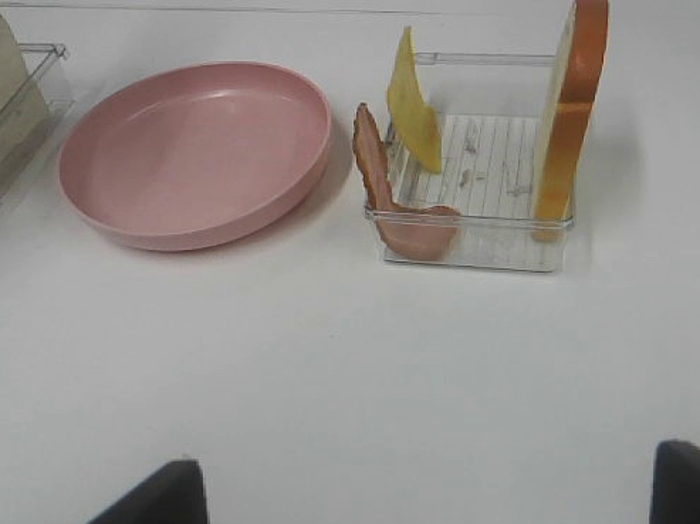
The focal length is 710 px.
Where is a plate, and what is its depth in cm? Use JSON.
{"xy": [199, 149], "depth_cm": 56.8}
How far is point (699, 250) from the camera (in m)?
0.477
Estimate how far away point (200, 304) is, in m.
0.473
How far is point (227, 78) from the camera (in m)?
0.605
